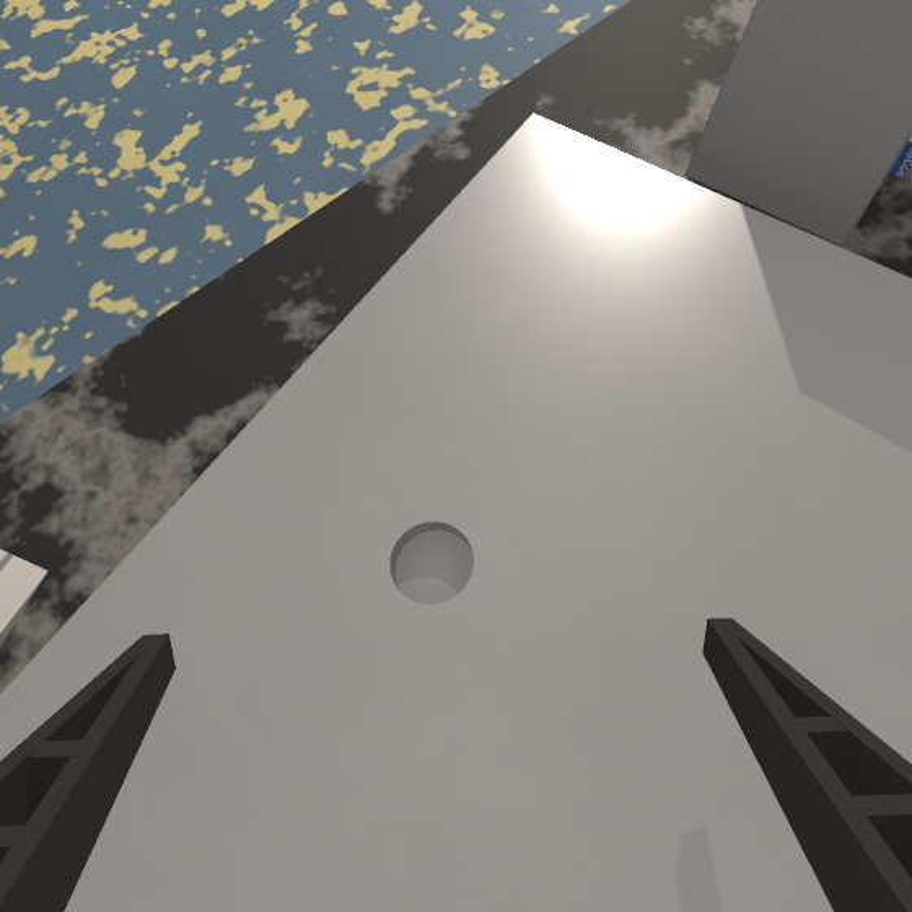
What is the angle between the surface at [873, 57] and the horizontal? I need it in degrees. about 62°
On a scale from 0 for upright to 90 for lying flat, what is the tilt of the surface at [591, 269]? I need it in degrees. about 90°
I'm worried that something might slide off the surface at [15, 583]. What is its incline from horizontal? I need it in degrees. about 9°
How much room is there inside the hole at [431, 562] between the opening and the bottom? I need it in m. about 0.005 metres
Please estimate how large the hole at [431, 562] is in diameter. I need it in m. about 0.016 metres
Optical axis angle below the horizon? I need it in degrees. about 65°
